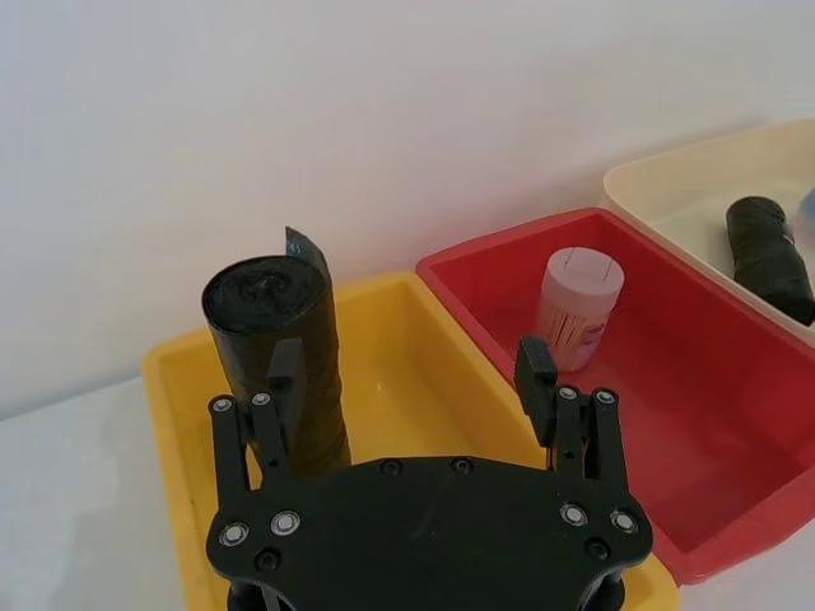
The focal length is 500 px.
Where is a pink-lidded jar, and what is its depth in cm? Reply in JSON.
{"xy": [583, 280], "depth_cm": 33.6}
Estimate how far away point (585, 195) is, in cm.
49.8
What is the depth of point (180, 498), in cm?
23.3
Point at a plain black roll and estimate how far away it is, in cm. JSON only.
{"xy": [771, 270], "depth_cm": 41.5}
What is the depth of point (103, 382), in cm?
36.9
